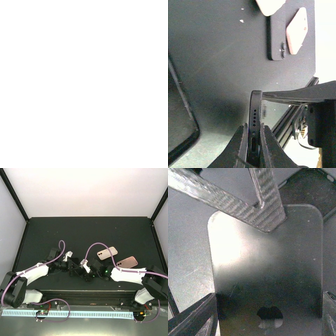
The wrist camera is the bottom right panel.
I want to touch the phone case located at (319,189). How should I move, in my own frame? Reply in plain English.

Seen from the gripper's frame, the fingertips reach the phone case located at (319,189) by moving 6.7 cm to the right, 6.8 cm up and 12.9 cm forward.

